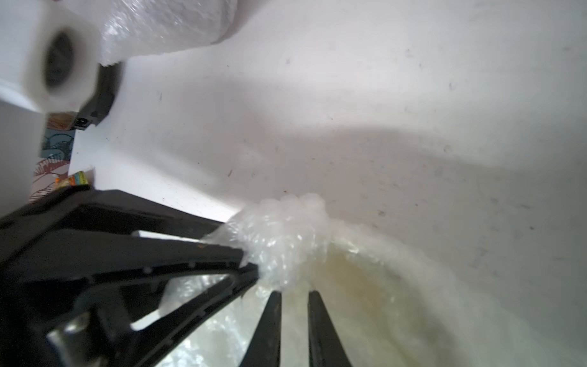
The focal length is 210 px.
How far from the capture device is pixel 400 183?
12.9cm

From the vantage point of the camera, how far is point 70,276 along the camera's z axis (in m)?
0.065

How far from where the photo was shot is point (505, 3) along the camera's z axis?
109 mm

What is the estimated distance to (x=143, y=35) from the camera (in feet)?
0.572

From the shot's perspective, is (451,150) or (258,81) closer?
(451,150)

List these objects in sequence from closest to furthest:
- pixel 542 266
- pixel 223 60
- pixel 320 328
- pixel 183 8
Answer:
pixel 320 328 < pixel 542 266 < pixel 183 8 < pixel 223 60

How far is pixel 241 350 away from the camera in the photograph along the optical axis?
0.125 m

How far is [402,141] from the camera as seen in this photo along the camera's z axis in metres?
0.129

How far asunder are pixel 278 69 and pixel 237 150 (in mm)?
74

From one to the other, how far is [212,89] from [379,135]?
0.172 metres

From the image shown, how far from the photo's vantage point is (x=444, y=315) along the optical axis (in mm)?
118

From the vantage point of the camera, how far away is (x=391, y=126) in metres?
0.132

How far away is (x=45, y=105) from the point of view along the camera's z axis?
7.2 centimetres

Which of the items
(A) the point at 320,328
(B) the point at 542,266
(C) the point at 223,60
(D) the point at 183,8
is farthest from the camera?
(C) the point at 223,60

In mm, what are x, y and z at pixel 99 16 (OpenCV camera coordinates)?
(-151, -121, 164)

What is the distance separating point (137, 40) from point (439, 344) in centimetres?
29.2

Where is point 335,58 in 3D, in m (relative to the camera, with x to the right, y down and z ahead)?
(0.030, -0.083, 0.152)

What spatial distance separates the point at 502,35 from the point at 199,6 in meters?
0.196

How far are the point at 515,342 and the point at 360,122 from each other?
0.429 feet

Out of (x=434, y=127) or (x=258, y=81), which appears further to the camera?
(x=258, y=81)

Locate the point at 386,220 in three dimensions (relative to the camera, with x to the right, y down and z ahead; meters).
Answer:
(0.057, 0.021, 0.133)

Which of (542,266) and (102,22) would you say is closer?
(542,266)

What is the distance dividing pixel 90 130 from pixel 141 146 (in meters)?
0.191
